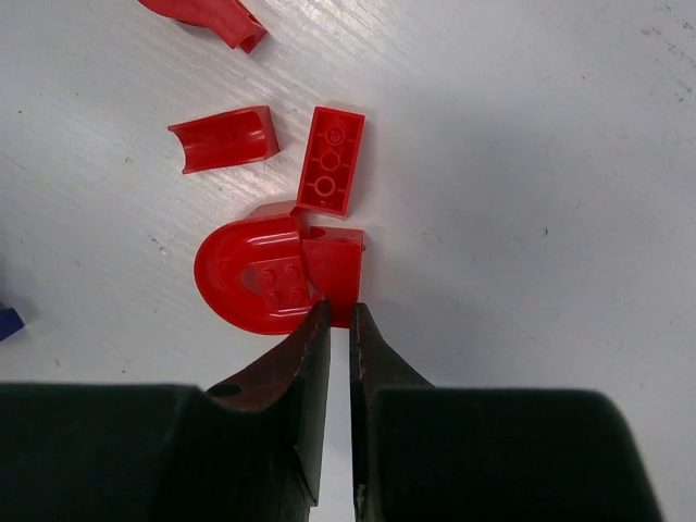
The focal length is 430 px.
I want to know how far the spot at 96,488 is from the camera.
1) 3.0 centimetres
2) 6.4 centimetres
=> 1)
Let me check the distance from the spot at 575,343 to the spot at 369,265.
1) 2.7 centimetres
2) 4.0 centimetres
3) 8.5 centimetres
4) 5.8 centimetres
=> 3)
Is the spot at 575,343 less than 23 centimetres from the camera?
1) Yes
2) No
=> 1)
